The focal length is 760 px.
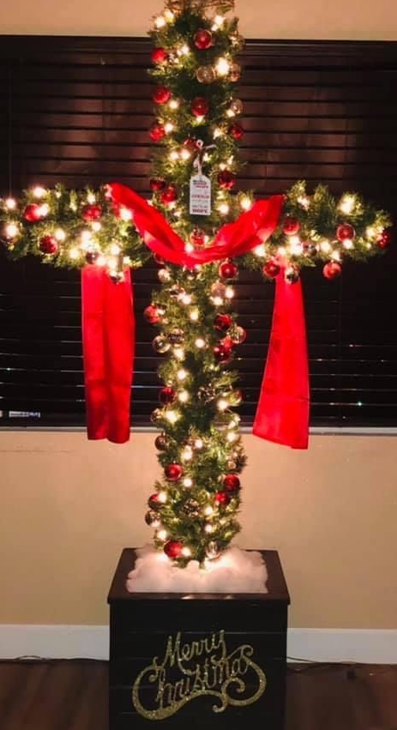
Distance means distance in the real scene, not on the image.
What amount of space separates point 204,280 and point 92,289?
1.19 ft

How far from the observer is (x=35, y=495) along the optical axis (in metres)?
2.92

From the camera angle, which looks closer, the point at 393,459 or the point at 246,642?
the point at 246,642

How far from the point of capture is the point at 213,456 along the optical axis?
7.89 ft

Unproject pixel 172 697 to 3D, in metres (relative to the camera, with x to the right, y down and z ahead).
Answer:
(-0.08, 1.05, 2.40)

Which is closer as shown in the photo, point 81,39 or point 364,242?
point 364,242

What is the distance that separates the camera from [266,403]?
247cm

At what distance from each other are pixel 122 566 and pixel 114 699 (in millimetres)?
419

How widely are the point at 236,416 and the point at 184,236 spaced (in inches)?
23.7

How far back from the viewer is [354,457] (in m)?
2.92

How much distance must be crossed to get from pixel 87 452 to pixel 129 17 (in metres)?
1.61

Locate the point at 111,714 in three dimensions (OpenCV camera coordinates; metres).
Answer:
(-0.28, 1.11, 2.41)

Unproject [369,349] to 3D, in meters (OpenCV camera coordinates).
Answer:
(0.65, -0.06, 2.89)

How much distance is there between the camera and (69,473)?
291cm

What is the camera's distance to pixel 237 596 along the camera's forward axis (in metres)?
2.39

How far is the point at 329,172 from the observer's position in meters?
2.83

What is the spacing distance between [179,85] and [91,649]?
6.79 ft

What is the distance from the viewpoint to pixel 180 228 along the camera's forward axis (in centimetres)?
234

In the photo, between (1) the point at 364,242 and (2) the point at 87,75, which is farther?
(2) the point at 87,75

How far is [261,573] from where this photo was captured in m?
2.53

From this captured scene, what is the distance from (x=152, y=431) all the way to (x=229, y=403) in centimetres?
54
